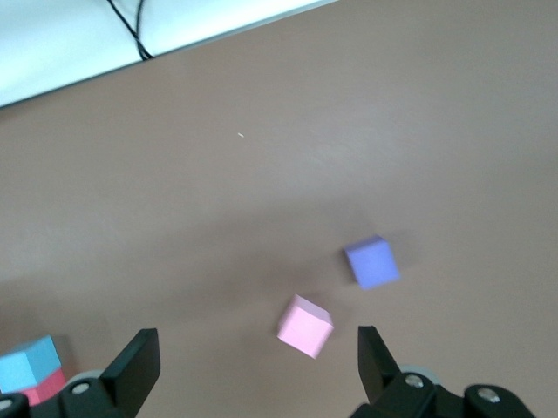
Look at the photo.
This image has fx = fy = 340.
Question: how far to the light blue block at [370, 257] from the fingertips
Answer: approximately 36.8 cm

Question: Before grasping the pink block at [305, 326], does the gripper need to go left?
Answer: no

Question: how far ahead along the gripper direction is the pink block at [305, 326]
Answer: approximately 33.7 cm

